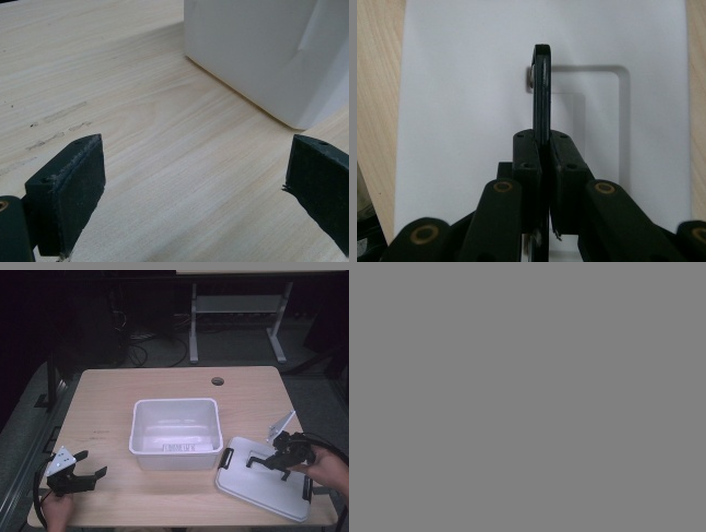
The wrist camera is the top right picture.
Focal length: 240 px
estimated depth of the lid near [465, 109] (centimetres): 14.8
range to the point at [516, 23] (centimetres): 14.5
spatial distance the lid near [465, 109] to the point at [473, 161] (centimetres): 3.4
distance camera to the point at [680, 176] (centimetres): 15.0
